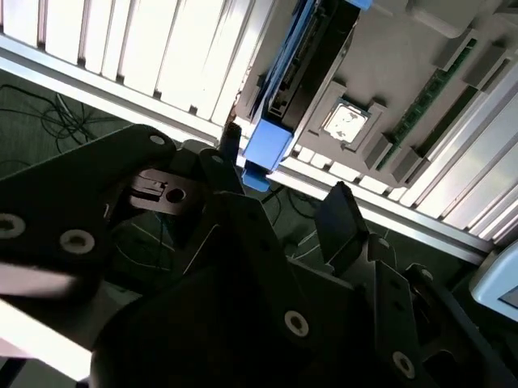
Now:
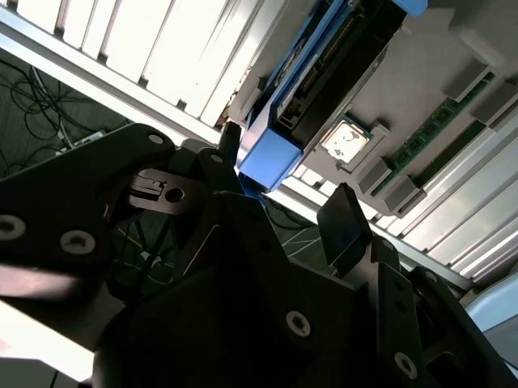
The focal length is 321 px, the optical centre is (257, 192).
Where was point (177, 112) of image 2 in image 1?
[190, 117]
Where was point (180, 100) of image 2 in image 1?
[191, 106]
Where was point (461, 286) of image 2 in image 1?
[482, 249]
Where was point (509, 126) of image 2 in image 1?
[505, 86]
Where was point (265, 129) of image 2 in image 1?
[259, 120]
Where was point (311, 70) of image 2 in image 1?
[290, 65]
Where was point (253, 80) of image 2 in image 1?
[254, 78]
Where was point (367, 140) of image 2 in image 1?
[365, 118]
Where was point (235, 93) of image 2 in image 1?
[239, 93]
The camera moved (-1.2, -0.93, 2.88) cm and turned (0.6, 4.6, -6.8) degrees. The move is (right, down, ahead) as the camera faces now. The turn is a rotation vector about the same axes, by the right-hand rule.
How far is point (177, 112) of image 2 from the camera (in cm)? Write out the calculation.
Same point in image 1: (190, 117)
Lens distortion: small
Without the rotation = (190, 117) rotated by (-0.6, -4.6, 6.8) degrees = (172, 110)
Parallax in x = 172 − 177 = -5 px, too small to triangulate
Depth ≈ 30.9 cm
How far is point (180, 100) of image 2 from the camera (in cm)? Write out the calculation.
Same point in image 1: (191, 106)
Lens distortion: small
Without the rotation = (191, 106) rotated by (-0.6, -4.6, 6.8) degrees = (175, 99)
Parallax in x = 175 − 180 = -5 px, too small to triangulate
Depth ≈ 30.5 cm
